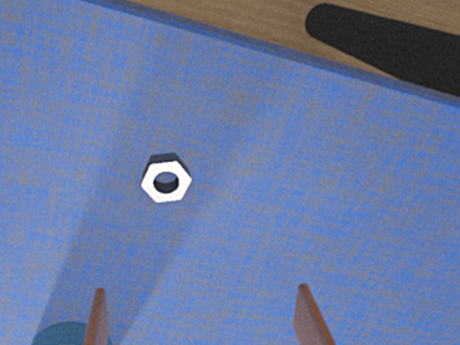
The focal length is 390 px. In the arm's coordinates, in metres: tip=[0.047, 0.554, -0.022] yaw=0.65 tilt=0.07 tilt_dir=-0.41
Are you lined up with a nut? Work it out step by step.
Nut: at (170, 187)
Going straight down, the gripper lands at: (183, 186)
Gap right in the image: about -0.007 m
Gap up in the image: about -0.004 m
Image right, in the arm's axes = (cos(yaw), sin(yaw)) = (cos(0.65), sin(0.65)) = (0.796, 0.605)
Image up, in the arm's axes = (-sin(yaw), cos(yaw)) = (-0.605, 0.796)
Move = gap right * image right + gap up * image up = -0.007 * (0.796, 0.605) + (-0.004) * (-0.605, 0.796) = (-0.003, -0.007) m
New position = tip + move = (0.047, 0.554) + (-0.003, -0.007) = (0.044, 0.547) m
Length of the move = sqrt((-0.003)^2 + (-0.007)^2) = 0.008 m
Lined up (within 0.02 m)? 0.008 < 0.02, so yes
